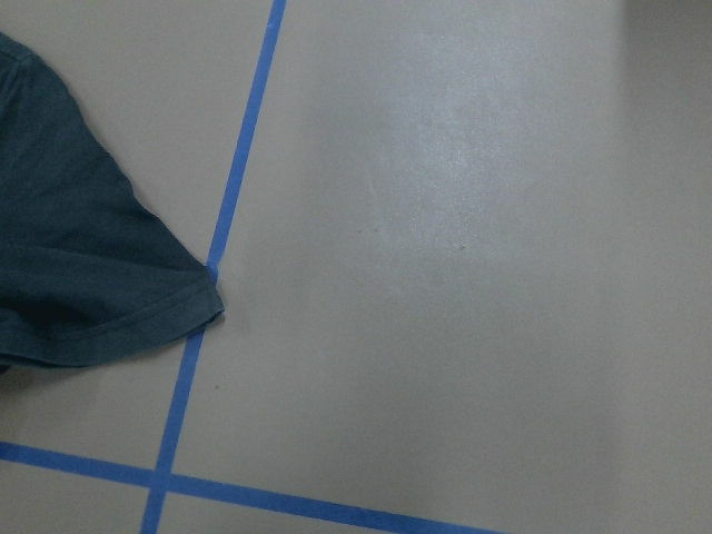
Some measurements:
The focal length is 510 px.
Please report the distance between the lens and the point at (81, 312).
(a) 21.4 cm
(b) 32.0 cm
b
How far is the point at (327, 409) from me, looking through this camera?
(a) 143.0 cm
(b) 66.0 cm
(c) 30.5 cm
c
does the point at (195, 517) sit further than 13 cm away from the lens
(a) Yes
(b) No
a
